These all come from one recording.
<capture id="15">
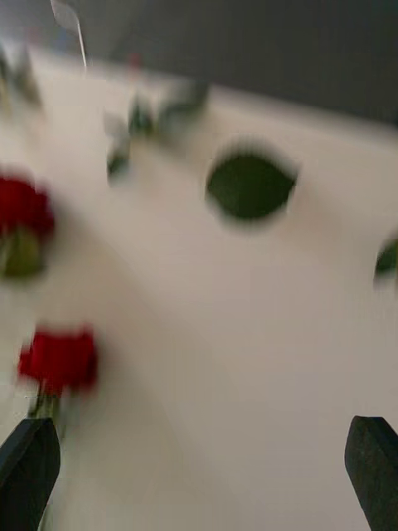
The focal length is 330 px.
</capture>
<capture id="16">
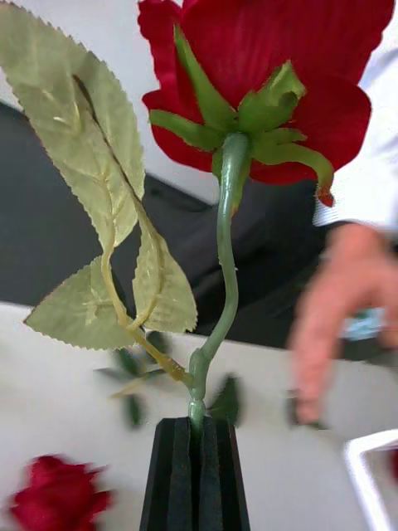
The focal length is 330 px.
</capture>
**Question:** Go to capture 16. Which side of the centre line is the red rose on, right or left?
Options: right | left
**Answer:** left

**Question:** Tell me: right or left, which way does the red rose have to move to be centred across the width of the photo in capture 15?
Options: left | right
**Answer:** right

